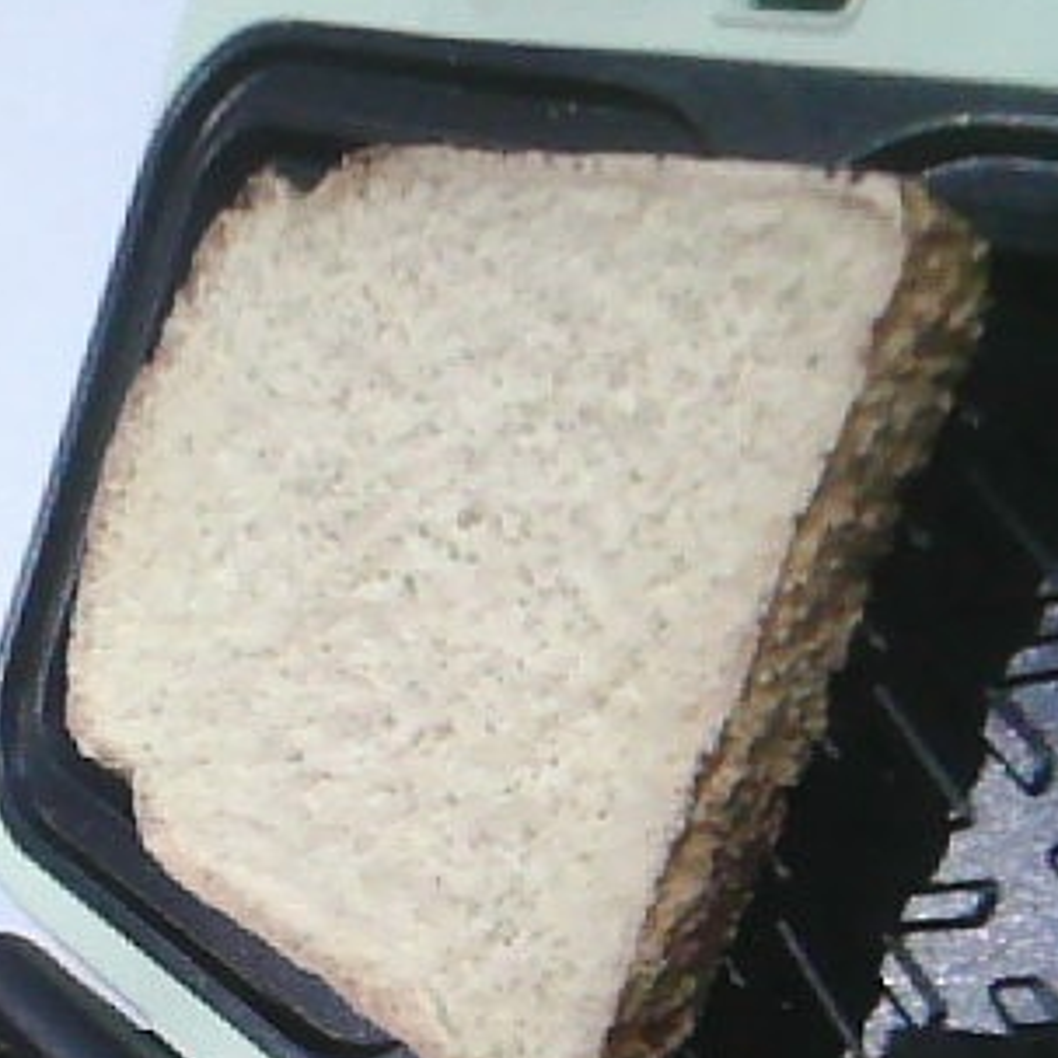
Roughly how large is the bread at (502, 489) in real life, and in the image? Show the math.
Physical span: about 10.2 cm
Edges: (313, 968), (633, 160)
Span in the image = sqrt((633 - 313)^2 + (968 - 160)^2) = 869 px
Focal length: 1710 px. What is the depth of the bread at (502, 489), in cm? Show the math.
Depth = focal length * physical span / span in the image = 1710 * 10.2 / 869 = 20.1 cm
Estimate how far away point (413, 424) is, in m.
0.216
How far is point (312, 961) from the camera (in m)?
0.214
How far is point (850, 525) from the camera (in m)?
0.172
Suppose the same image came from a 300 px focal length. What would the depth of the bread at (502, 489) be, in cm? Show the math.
Depth = focal length * physical span / span in the image = 300 * 10.2 / 869 = 3.5 cm
